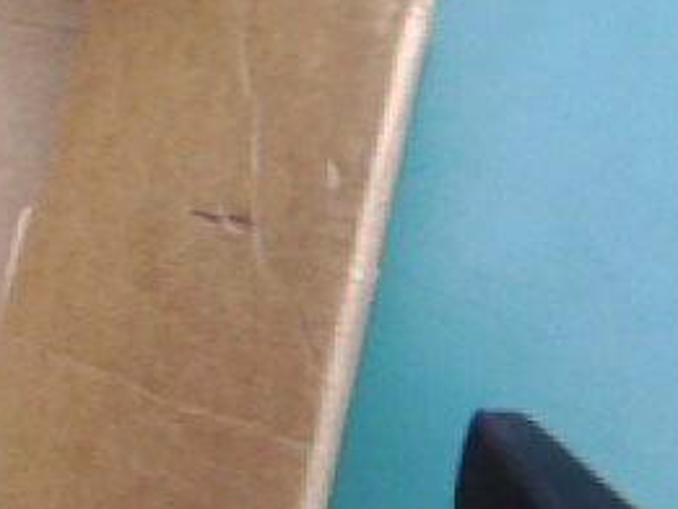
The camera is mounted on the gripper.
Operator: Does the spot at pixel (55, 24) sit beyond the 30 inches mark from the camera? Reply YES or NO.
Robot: NO
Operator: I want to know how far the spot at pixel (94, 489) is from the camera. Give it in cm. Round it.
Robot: 23 centimetres
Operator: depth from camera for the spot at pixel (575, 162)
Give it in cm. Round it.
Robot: 31 centimetres
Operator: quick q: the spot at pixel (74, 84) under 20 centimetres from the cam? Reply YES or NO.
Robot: NO
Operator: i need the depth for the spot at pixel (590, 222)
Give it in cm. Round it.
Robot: 31 centimetres
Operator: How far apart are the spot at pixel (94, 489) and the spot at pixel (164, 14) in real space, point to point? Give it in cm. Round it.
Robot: 9 centimetres
